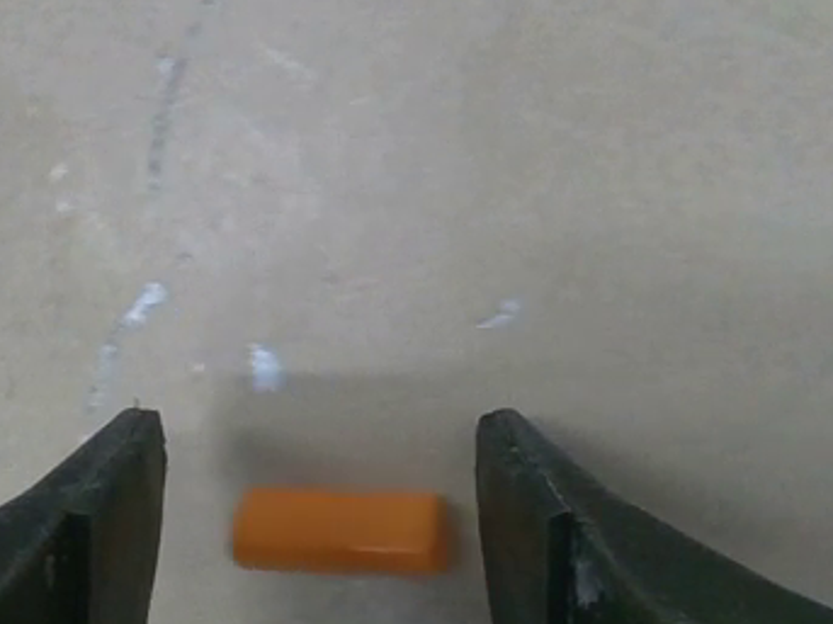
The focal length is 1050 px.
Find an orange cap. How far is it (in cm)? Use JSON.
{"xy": [307, 528], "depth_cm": 15.6}
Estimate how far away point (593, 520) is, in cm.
10.1
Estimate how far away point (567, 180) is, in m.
0.14
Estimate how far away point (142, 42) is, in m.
0.16
